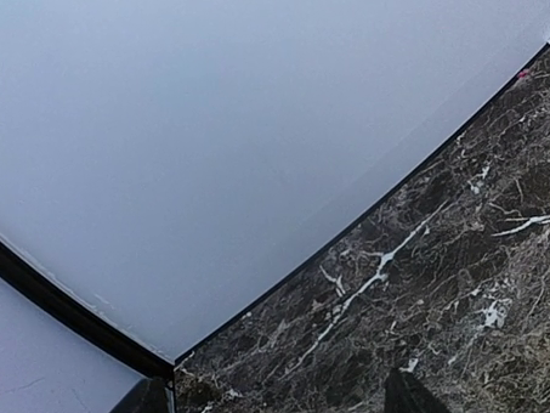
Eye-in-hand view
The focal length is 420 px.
**camera to pixel (319,222) distance pls
Tell me briefly.**
The camera is separated from pixel (319,222) by 23.1 inches.

**How far does pixel (319,222) sit from pixel (71,304)? Tell me briefly.**
The Euclidean distance from pixel (71,304) to pixel (319,222) measures 14.9 inches.

**camera to pixel (282,293) distance pls
Tell me briefly.**
From where the picture was taken, pixel (282,293) is about 22.3 inches away.

**What's the distance to pixel (406,310) from the camera position? Tell me briefly.**
Pixel (406,310) appears at a camera distance of 16.5 inches.

